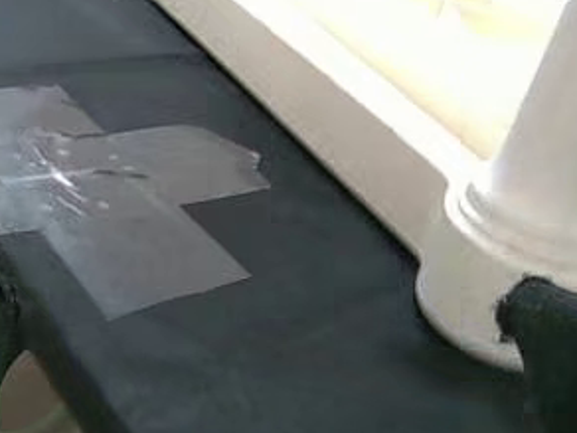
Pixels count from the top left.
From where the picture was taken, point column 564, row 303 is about 9.8 cm away.
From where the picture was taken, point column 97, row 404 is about 19.7 cm away.
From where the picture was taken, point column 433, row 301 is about 24.7 cm away.
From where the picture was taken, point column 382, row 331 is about 23.9 cm away.
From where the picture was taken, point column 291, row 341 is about 22.5 cm away.
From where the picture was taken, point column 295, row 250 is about 26.7 cm away.
